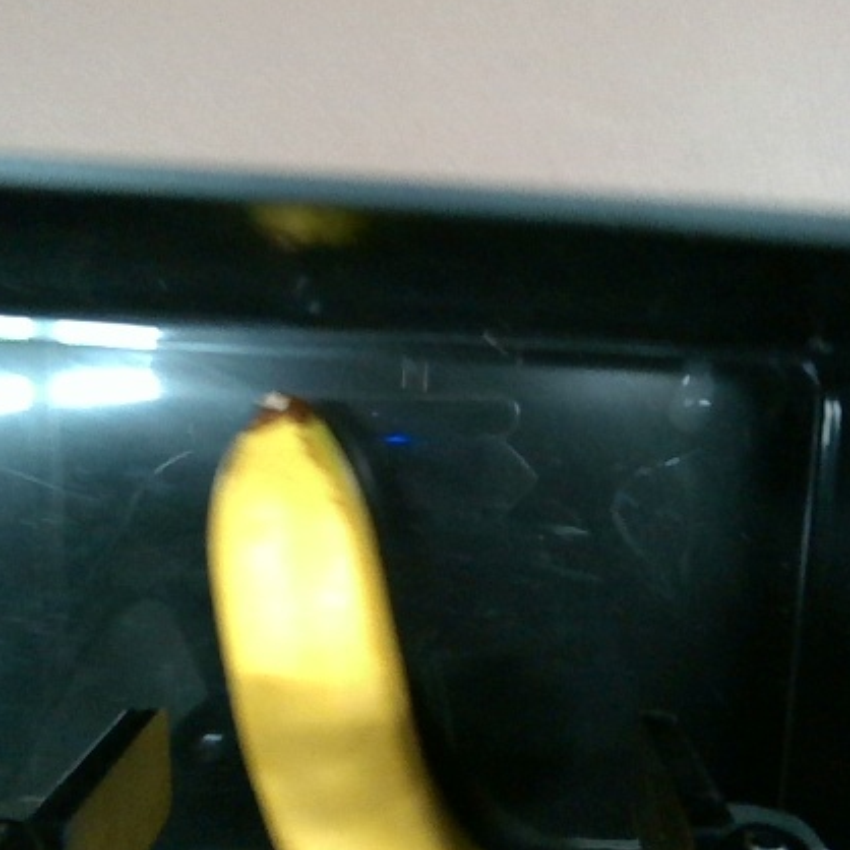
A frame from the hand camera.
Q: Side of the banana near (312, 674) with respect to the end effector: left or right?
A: Left.
